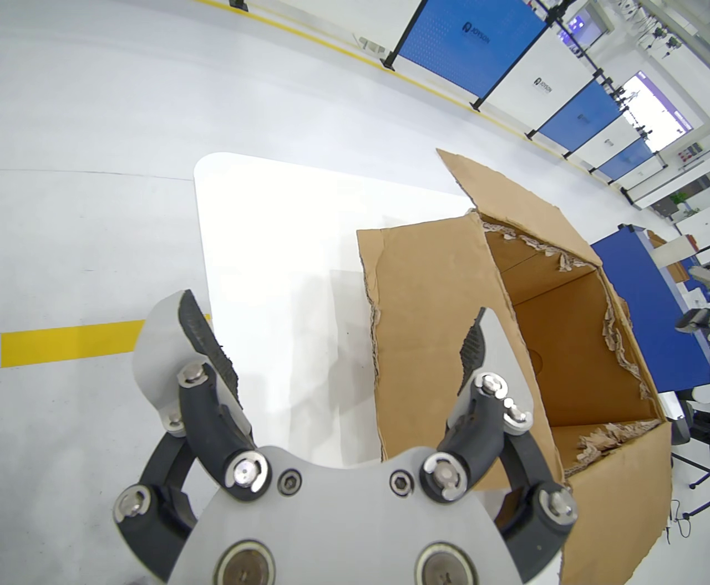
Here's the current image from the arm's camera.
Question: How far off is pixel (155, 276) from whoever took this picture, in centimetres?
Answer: 87.5

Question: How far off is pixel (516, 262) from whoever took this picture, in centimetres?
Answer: 35.4

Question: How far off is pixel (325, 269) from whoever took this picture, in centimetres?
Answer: 34.4

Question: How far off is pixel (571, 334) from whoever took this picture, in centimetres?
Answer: 40.7

